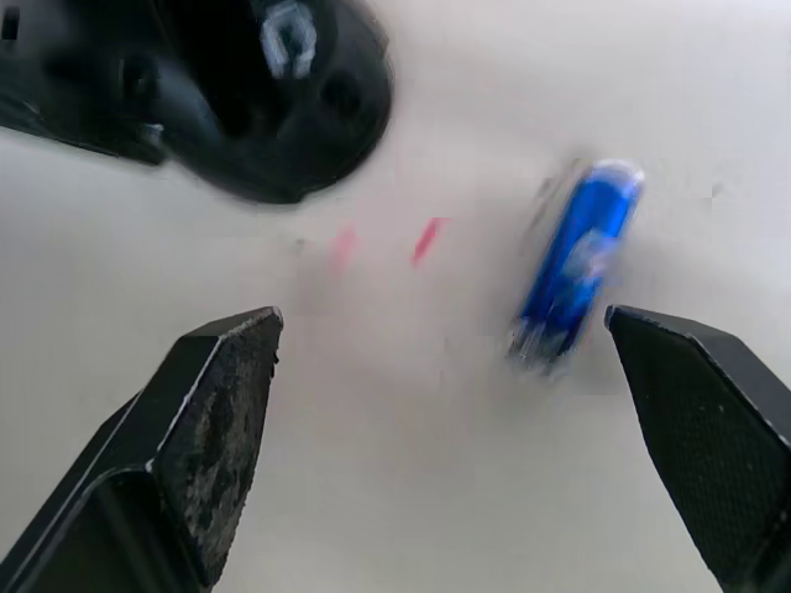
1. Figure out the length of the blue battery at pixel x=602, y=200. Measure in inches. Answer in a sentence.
From one end to the other, the blue battery at pixel x=602, y=200 is roughly 2.1in.
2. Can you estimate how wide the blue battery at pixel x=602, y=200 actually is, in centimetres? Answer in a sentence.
The estimated width of the blue battery at pixel x=602, y=200 is 1.4cm.
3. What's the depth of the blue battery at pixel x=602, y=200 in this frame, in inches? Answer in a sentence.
The blue battery at pixel x=602, y=200 is at a depth of 4.3in.
